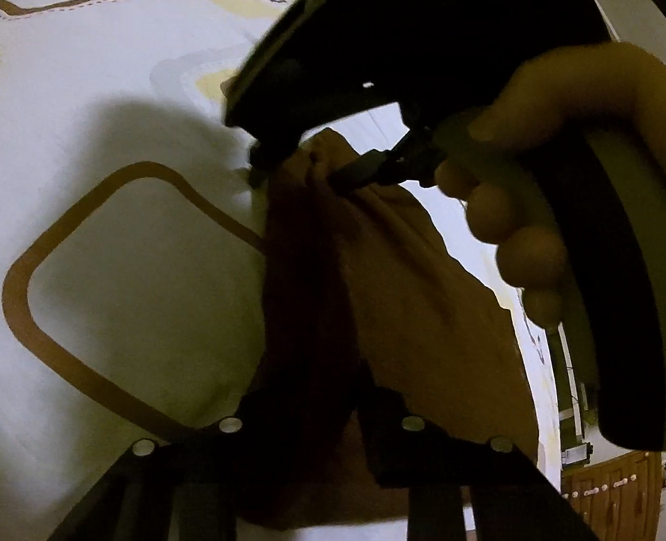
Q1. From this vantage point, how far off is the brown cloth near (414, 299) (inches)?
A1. Looks like 8.0 inches.

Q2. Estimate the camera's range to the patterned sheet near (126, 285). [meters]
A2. I'd say 0.087 meters.

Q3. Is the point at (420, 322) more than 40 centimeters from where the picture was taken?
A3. No

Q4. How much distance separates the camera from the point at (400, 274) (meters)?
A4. Maybe 0.206 meters.

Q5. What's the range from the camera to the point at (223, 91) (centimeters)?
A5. It's 17.8 centimeters away.

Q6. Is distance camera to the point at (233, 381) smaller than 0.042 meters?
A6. No

